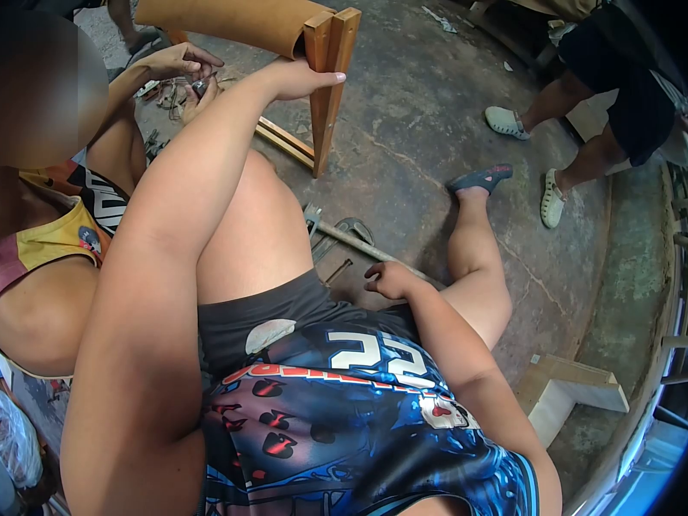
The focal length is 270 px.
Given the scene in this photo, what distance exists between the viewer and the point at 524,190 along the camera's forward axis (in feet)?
3.07

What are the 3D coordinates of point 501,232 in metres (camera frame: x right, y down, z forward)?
(0.617, -0.103, 0.903)

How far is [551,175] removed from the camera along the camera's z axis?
91.2cm

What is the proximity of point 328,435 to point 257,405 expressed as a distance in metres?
0.06

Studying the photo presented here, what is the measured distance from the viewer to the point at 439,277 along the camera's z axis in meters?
0.84

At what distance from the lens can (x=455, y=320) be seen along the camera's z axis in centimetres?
44.2

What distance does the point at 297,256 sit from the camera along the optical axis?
0.37m

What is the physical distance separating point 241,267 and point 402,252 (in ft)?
2.04

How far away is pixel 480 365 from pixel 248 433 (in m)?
0.37

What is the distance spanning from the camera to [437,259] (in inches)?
33.65

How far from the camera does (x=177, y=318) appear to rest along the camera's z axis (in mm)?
179

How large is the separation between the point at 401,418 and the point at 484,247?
1.843 ft

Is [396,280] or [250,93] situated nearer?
[250,93]

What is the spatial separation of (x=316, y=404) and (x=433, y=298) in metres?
0.35

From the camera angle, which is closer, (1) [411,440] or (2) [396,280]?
(1) [411,440]

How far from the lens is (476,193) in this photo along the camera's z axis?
0.80 m

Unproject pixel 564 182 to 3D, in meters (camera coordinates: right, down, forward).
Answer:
(1.006, -0.346, 0.846)

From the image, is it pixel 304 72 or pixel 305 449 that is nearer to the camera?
pixel 305 449

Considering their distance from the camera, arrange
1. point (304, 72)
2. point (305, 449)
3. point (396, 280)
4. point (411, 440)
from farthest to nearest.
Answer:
point (396, 280)
point (304, 72)
point (411, 440)
point (305, 449)

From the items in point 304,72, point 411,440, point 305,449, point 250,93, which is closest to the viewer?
point 305,449

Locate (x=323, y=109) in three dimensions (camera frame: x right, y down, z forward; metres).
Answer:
(-0.032, -0.279, 0.443)

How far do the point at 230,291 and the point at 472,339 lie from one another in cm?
38.6

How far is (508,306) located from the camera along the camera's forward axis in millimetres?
546
